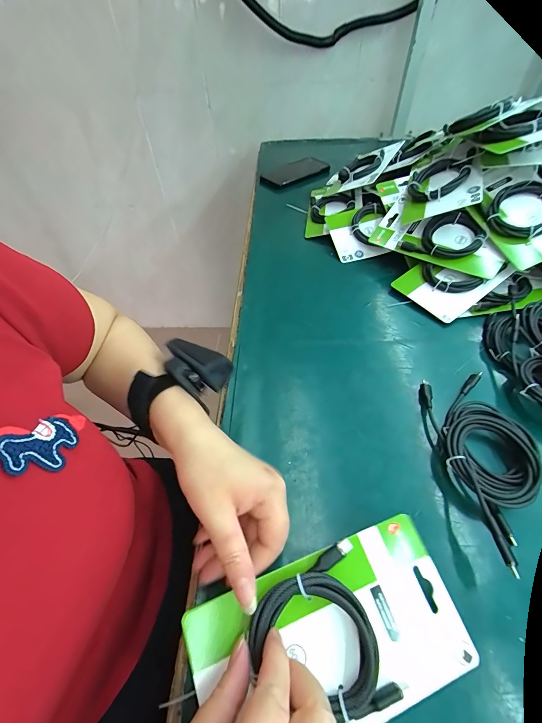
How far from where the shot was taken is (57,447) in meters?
0.178

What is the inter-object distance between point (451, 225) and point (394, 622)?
19.02 inches

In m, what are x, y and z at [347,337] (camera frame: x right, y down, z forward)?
(0.097, -0.030, 0.406)

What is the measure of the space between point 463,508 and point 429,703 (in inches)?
5.53

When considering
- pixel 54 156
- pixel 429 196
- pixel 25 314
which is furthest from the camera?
pixel 54 156

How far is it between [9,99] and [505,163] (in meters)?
1.365

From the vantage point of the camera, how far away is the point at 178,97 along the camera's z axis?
931 millimetres

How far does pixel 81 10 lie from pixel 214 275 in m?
0.750

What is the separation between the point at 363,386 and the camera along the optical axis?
354 mm

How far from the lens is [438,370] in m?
0.360

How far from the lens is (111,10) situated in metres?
0.816

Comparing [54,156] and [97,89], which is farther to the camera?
[54,156]

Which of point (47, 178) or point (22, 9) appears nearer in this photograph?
point (22, 9)

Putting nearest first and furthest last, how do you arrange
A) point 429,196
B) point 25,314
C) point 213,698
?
point 213,698, point 25,314, point 429,196

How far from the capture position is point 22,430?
6.52 inches

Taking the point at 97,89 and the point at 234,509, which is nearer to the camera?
the point at 234,509

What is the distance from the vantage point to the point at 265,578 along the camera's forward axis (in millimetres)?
213

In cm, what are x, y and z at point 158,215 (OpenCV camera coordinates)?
(-41.9, -53.8, 119.5)

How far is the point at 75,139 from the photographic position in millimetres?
1057

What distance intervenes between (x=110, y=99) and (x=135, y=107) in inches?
2.84

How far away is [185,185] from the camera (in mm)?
1109

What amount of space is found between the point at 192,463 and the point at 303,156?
0.869m

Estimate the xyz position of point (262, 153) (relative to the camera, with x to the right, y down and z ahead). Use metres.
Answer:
(-0.024, -0.584, 0.921)
